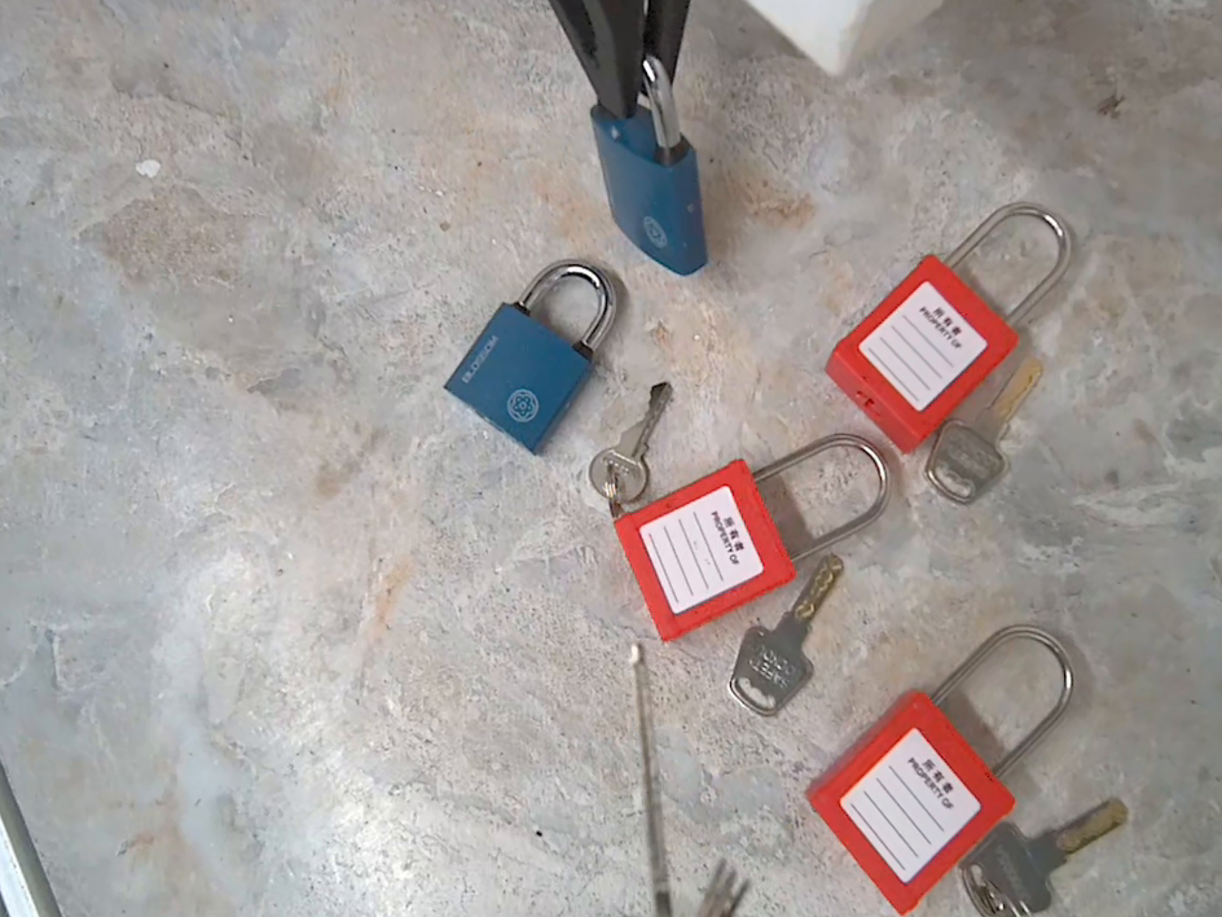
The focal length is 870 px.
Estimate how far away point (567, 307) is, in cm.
30.8
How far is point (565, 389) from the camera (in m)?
0.289
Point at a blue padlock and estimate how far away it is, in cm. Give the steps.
Pixel: (517, 382)
Edges: (488, 421), (595, 267)
Apparent size = sqrt((595 - 488)^2 + (421 - 267)^2) = 188 px
Actual size ≈ 6.5 cm
Distance = focal length * actual size / apparent size = 870 * 6.5 / 188 = 30.1 cm
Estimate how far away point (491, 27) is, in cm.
33.0
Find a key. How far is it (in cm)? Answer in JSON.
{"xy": [776, 667], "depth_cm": 27.9}
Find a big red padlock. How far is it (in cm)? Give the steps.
Pixel: (707, 554)
Edges: (731, 464), (789, 582)
Apparent size = sqrt((789 - 731)^2 + (582 - 464)^2) = 131 px
Actual size ≈ 3.8 cm
Distance = focal length * actual size / apparent size = 870 * 3.8 / 131 = 25.2 cm
